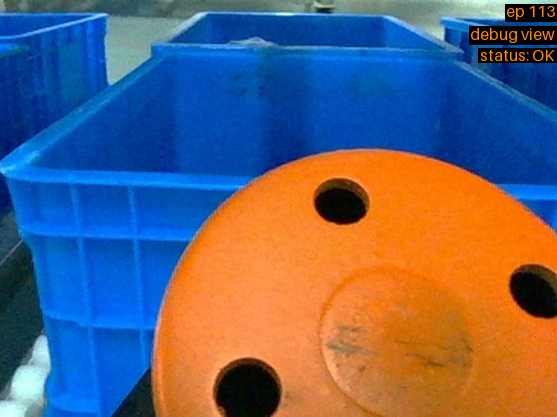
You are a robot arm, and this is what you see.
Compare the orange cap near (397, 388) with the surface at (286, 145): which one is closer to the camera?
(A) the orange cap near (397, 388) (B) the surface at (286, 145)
(A)
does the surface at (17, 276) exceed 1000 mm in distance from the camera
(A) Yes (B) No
(B)
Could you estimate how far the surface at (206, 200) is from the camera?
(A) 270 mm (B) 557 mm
(A)
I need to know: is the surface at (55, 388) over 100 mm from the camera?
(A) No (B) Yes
(B)
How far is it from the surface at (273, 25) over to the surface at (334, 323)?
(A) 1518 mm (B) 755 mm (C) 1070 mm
(C)
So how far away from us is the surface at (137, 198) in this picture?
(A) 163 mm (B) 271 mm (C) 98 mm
(B)
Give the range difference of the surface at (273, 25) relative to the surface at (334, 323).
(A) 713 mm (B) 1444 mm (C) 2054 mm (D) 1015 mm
(D)
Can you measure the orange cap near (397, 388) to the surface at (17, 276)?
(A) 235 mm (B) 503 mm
(B)
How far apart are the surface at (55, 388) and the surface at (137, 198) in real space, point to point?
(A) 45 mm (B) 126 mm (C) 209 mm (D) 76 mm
(B)
